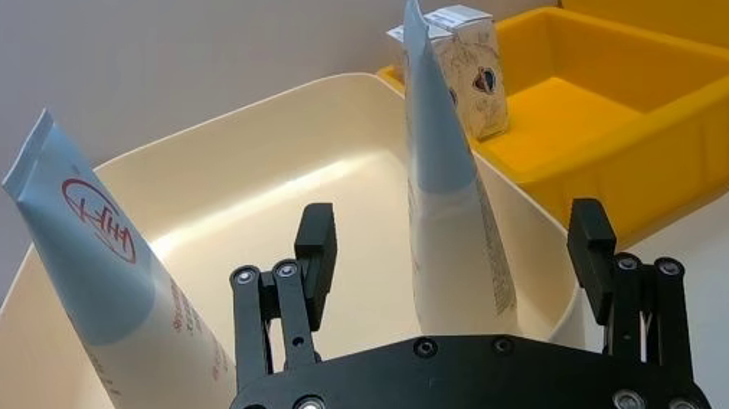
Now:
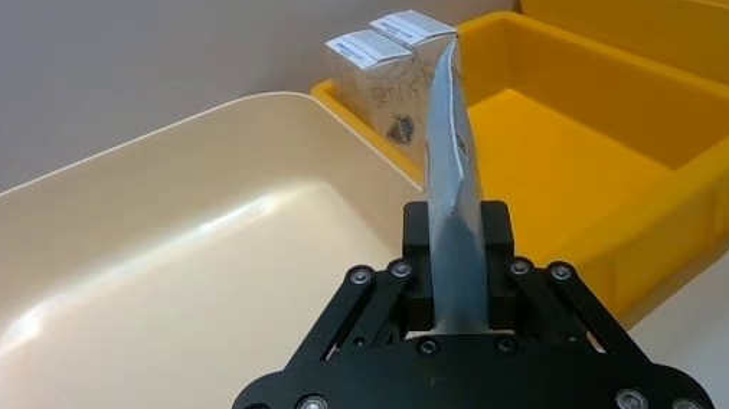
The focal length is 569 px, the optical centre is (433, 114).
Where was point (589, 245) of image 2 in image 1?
[571, 161]
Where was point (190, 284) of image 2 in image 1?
[276, 225]
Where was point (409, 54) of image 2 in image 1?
[450, 34]
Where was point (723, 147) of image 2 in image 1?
[705, 92]
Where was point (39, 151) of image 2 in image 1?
[169, 117]
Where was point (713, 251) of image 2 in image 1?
[713, 194]
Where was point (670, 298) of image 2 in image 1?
[666, 229]
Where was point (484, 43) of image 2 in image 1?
[528, 35]
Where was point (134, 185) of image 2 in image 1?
[237, 146]
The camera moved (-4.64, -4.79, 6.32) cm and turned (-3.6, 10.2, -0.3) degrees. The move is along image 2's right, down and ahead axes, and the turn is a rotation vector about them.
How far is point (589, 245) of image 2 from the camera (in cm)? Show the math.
Match in image 1: (571, 161)
Lens distortion: small
With the camera's turn undone = (571, 161) rotated by (3.6, -10.2, 0.3) degrees = (467, 125)
Shift in x = 467 - 589 = -122 px
Pixels from centre = 467 - 433 = 34 px
Depth = (focal length * move right - pixels from centre * move ahead) / shift = (569 * (-4.64) - 34 * 6.32) / (-122) = (-2640.16 - 214.88) / (-122) = -2855.04 / (-122) = 23.4 cm
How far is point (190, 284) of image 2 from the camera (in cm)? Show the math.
Match in image 1: (276, 225)
Lens distortion: small
With the camera's turn undone = (276, 225) rotated by (3.6, -10.2, 0.3) degrees = (162, 193)
Shift in y = 193 - 284 = -91 px
Pixels from centre = 193 - 114 = 79 px
Depth = (focal length * move down - pixels from centre * move ahead) / shift = (569 * (-4.79) - 79 * 6.32) / (-91) = (-2725.51 - 499.28) / (-91) = -3224.79 / (-91) = 35.4 cm
